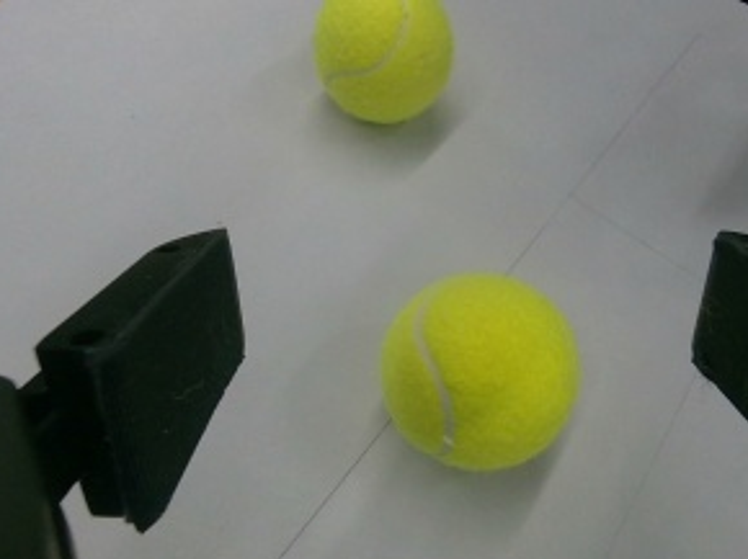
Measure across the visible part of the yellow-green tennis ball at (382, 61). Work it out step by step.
Actual span ≈ 6.0 cm
Edges: (318, 61), (450, 61)
Span in the image = 450 - 318 = 132 px
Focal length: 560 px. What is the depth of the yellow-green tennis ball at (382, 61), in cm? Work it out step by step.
Distance from the camera = focal length * actual span / span in the image = 560 * 6.0 / 132 = 25.5 cm
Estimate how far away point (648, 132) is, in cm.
31.7
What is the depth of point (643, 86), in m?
0.34
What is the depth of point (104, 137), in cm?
25.9
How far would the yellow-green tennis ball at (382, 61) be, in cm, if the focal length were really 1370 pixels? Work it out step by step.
Distance from the camera = focal length * actual span / span in the image = 1370 * 6.0 / 132 = 62.3 cm
